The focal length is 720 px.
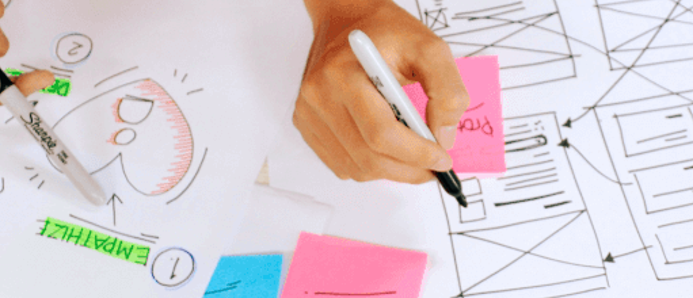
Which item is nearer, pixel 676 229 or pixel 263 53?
pixel 676 229

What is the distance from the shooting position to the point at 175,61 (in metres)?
0.64

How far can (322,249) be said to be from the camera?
0.55m

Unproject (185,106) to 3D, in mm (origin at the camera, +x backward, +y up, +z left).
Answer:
(-625, 33, 127)

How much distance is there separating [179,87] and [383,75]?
0.23 metres

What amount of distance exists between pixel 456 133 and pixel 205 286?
0.72 ft

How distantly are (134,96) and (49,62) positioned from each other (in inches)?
3.3

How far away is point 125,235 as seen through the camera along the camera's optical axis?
0.59 meters

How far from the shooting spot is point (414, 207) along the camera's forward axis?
554 millimetres

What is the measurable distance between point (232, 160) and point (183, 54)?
108 mm

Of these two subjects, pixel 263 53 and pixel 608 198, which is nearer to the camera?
pixel 608 198

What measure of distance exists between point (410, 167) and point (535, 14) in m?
0.20

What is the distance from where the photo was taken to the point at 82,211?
602mm

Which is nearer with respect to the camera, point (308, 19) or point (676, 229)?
point (676, 229)

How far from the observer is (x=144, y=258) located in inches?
22.7

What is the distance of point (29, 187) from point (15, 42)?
0.44 feet

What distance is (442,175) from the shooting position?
20.4 inches

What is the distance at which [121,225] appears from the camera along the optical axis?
1.94 feet

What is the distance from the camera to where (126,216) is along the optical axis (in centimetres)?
59

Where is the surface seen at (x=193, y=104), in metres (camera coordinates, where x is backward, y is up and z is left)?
(-0.62, 0.03, 0.12)

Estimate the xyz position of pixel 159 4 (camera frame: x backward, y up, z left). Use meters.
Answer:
(-0.67, 0.12, 0.15)
